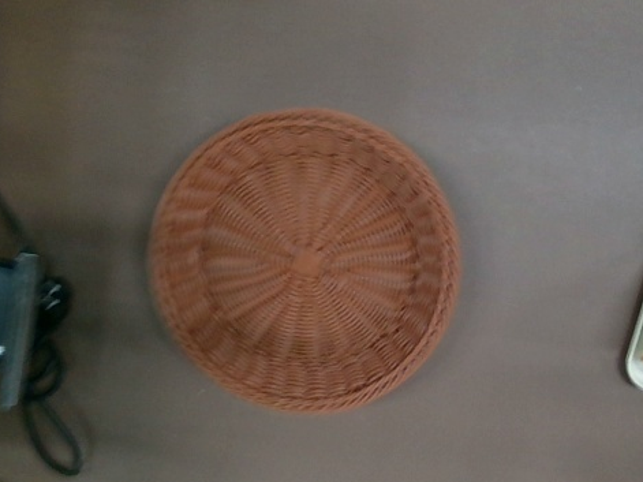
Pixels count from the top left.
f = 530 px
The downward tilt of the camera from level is 82°.
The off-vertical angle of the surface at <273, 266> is 89°.
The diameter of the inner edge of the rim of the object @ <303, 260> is 28 cm.
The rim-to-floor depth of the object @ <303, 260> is 4 cm.
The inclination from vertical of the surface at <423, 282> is 42°.
